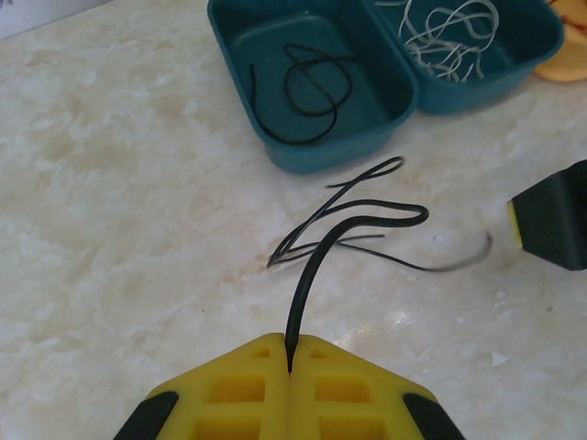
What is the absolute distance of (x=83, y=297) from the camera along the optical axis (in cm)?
33.9

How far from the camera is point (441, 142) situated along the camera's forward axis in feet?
1.28

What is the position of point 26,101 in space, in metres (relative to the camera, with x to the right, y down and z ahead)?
(-0.313, -0.146, 0.427)

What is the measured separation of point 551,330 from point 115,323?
39.4 centimetres

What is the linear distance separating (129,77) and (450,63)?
38.5 centimetres

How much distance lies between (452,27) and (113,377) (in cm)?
53.6

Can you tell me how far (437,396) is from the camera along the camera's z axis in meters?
0.30

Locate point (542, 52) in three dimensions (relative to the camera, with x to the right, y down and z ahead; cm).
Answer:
(26.9, -18.0, 37.6)

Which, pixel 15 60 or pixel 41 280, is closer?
pixel 41 280

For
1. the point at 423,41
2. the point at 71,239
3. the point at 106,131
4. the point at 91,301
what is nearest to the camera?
the point at 91,301

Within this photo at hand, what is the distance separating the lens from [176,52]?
1.470 feet

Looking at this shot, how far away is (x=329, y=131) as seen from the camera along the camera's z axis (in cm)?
39.5

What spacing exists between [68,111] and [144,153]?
11.6 cm

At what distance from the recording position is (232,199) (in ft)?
1.22

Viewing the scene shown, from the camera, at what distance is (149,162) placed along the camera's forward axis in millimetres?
391

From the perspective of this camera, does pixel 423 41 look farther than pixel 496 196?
Yes

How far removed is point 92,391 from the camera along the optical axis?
1.014 feet

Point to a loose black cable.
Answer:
(362, 221)
